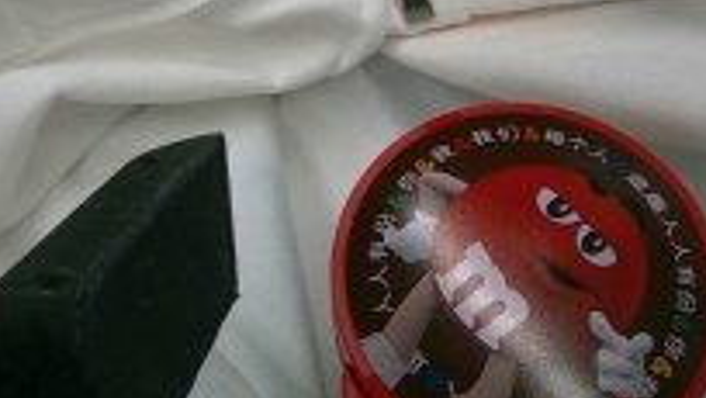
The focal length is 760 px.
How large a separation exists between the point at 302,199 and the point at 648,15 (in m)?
0.103

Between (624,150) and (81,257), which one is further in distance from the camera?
(624,150)

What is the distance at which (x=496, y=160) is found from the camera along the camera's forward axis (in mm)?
127

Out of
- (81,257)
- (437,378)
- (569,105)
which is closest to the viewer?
(81,257)

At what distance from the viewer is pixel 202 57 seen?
188 mm

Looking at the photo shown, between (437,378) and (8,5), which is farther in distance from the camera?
(8,5)

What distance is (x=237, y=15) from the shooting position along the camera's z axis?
0.185m

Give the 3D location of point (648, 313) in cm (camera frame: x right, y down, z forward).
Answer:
(4.6, 1.8, 11.3)

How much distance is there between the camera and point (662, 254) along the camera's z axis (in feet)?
0.385

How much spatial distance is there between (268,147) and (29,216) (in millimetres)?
58

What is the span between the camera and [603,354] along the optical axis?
0.110 meters

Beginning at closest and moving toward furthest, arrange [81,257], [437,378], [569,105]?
[81,257]
[437,378]
[569,105]

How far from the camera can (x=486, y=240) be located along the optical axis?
0.391ft

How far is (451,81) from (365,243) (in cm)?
8.3

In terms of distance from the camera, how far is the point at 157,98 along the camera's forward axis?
18.6 cm

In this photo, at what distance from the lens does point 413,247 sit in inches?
4.73

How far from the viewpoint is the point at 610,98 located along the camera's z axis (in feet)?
0.519

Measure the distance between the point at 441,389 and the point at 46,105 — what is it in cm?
11.1

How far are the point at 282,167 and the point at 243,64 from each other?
28 mm

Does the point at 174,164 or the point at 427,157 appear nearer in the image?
the point at 174,164

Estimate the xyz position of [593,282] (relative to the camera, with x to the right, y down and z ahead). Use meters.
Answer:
(0.038, 0.013, 0.115)

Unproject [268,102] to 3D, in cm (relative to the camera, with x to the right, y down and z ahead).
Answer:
(-2.2, -2.7, 20.7)

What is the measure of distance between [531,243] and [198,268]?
5.4cm
